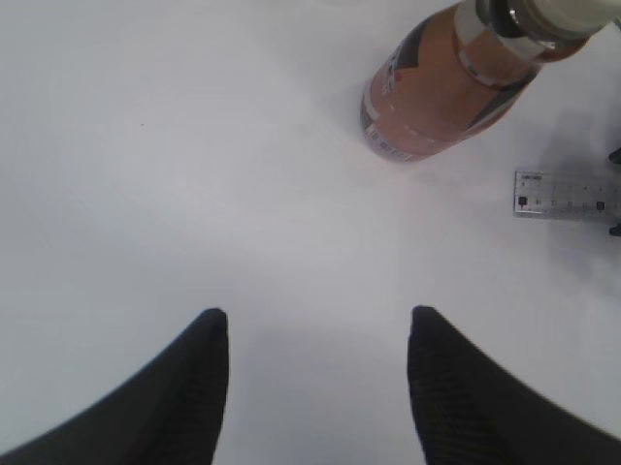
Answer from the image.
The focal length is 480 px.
For this image, determine the depth of the surface at column 28, row 33.
a. 13.7 centimeters b. 25.2 centimeters
Answer:
b. 25.2 centimeters
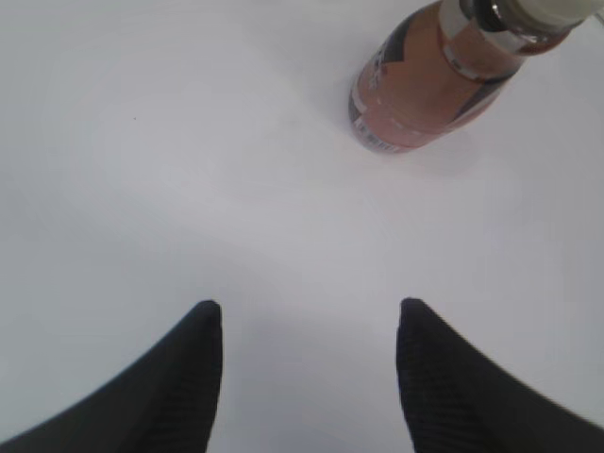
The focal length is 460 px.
For this image, determine the depth of the surface at column 460, row 47.
a. 9.3 centimeters b. 17.0 centimeters
Answer:
b. 17.0 centimeters
